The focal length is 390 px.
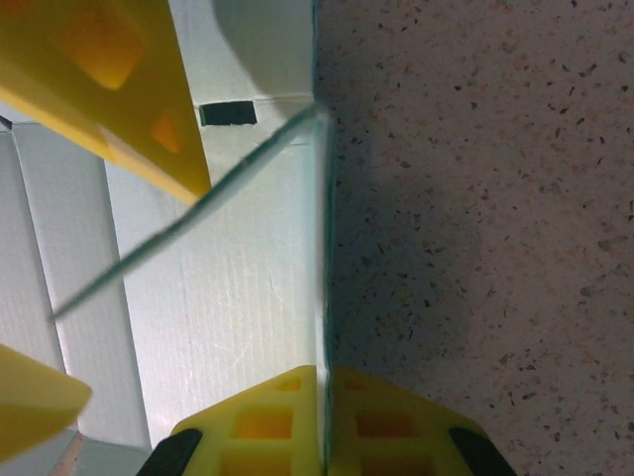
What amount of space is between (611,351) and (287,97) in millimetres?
143

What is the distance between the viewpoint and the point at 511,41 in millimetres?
133

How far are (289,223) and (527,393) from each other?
10.8 centimetres

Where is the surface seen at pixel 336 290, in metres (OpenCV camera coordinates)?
(0.007, 0.019, 0.154)

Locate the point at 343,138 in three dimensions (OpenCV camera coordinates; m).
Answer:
(0.009, -0.040, 0.148)

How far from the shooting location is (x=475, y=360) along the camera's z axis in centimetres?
14.6

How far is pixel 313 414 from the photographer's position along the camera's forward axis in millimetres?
68

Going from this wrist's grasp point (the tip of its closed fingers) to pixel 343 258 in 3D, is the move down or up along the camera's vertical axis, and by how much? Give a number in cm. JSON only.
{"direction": "up", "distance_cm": 2.8}

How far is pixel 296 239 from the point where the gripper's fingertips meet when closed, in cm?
5.5

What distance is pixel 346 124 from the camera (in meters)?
0.15

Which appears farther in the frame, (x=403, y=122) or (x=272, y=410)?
(x=403, y=122)

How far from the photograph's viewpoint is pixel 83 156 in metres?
0.14

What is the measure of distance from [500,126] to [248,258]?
10.1 centimetres

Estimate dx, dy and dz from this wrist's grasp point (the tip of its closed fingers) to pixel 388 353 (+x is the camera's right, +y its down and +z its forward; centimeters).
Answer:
(2.6, 0.9, 5.9)

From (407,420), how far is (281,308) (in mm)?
76

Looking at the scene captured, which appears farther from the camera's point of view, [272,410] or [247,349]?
[247,349]

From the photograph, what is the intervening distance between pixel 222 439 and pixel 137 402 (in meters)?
0.12

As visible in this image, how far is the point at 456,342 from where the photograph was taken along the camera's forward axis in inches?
5.78

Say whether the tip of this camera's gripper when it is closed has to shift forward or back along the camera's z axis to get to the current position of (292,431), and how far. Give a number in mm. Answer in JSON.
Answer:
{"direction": "back", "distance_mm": 25}

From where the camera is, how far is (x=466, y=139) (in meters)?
0.14

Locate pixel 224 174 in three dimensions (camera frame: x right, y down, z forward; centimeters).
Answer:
(-3.2, -2.3, 13.2)

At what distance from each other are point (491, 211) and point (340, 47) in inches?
3.26

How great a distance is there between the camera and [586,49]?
0.423ft

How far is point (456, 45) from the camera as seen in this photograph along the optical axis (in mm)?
137
